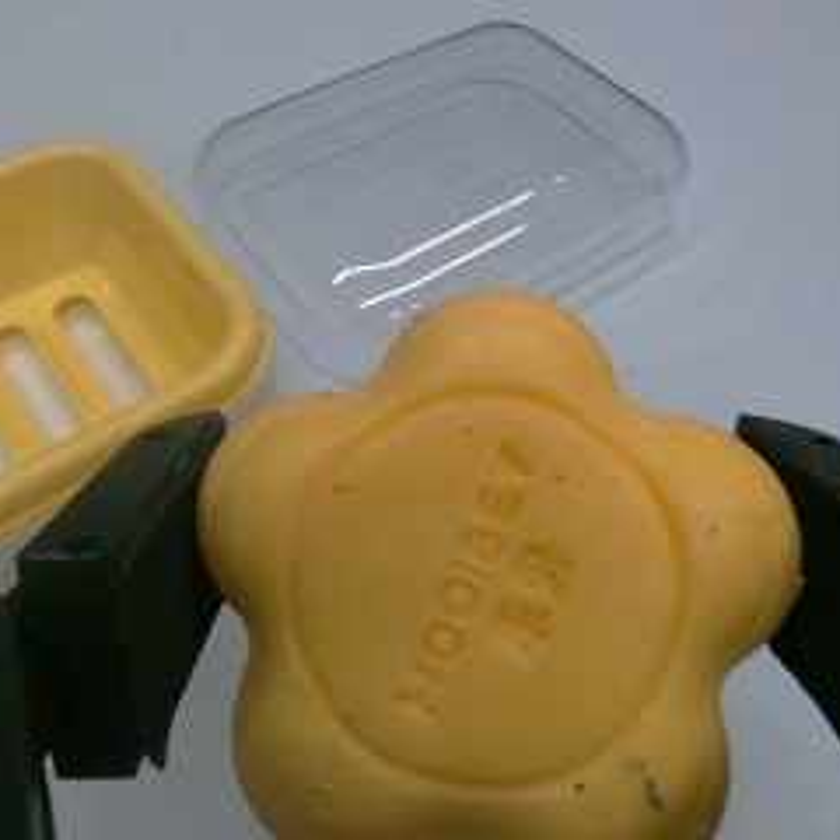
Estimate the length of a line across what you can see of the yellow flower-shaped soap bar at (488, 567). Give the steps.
True size ≈ 5.7 cm
Edges: (211, 567), (796, 567)
Size in the image = 796 - 211 = 585 px
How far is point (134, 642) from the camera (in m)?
0.068
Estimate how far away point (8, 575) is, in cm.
14.2
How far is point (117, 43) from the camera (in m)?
0.275
